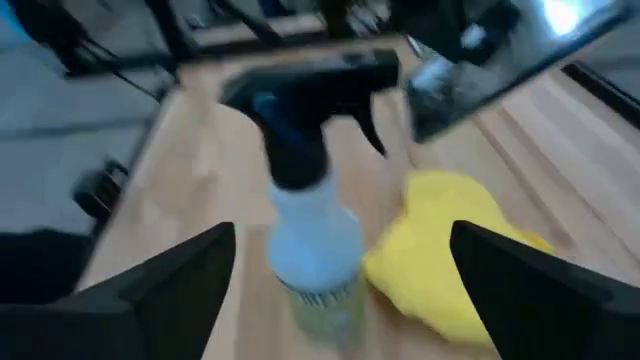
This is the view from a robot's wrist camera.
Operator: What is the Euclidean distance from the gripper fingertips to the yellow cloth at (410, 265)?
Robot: roughly 20.2 cm
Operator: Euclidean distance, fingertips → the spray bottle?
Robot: roughly 7.2 cm
